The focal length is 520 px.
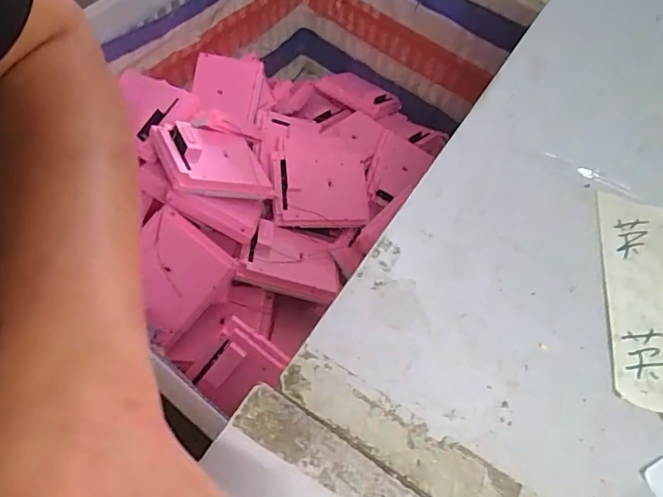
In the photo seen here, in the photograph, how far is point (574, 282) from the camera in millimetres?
319

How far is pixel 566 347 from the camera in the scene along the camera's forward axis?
0.30 metres

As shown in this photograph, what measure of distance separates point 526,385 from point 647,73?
0.973ft

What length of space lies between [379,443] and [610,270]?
18.4cm

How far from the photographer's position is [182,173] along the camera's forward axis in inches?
27.77

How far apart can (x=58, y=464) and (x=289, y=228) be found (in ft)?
2.28

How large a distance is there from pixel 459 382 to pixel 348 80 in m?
0.94

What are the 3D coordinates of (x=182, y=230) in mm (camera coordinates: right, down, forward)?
(-203, -25, 706)

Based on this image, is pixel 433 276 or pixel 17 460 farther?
pixel 433 276

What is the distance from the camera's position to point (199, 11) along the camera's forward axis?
87.2cm

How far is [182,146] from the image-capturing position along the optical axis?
0.73m

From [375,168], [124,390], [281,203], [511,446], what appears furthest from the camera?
[375,168]

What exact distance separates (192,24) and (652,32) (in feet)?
2.33

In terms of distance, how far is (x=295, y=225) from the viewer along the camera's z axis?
0.84 meters

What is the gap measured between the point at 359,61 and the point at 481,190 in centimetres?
89.4

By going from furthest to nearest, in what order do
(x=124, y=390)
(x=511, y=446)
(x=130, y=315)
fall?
(x=511, y=446) → (x=130, y=315) → (x=124, y=390)

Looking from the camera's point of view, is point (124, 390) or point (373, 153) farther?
point (373, 153)

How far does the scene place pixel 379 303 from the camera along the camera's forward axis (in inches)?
11.91

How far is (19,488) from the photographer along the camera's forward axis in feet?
0.49

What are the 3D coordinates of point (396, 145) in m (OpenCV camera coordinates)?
(0.120, -0.190, 0.953)

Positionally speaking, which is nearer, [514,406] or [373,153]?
[514,406]

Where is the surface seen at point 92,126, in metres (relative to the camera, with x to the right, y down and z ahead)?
(-0.117, -0.060, 0.255)

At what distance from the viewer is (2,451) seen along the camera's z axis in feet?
0.51
